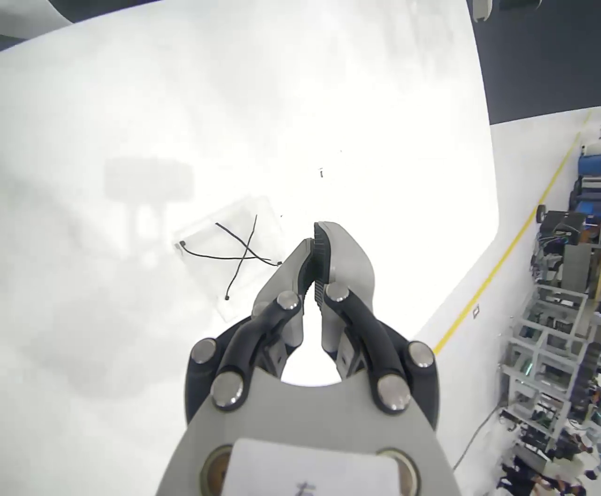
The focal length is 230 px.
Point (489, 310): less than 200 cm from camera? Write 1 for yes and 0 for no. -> 0
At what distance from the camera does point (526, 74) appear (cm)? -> approx. 110.9 cm
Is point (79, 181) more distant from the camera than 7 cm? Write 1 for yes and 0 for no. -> 1
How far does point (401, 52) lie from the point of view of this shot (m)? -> approx. 0.336 m
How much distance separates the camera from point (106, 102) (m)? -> approx. 0.175 m
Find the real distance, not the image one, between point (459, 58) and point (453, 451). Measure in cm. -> approx. 441.0 cm
